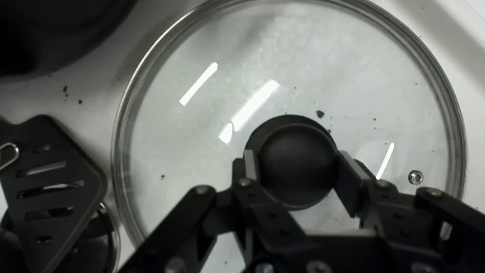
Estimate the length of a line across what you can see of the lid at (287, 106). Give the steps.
Physical span: about 24.4 cm
Opposite edges: (115, 132), (448, 82)
Span in pixels = sqrt((448 - 115)^2 + (132 - 82)^2) = 337 px
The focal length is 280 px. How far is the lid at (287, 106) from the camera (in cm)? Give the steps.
Distance from the camera = focal length * physical span / span in pixels = 280 * 24.4 / 337 = 20.3 cm
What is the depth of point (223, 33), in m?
0.217
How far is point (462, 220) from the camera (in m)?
0.101
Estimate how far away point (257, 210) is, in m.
0.101
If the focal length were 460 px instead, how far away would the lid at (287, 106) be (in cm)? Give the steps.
Distance from the camera = focal length * physical span / span in pixels = 460 * 24.4 / 337 = 33.3 cm
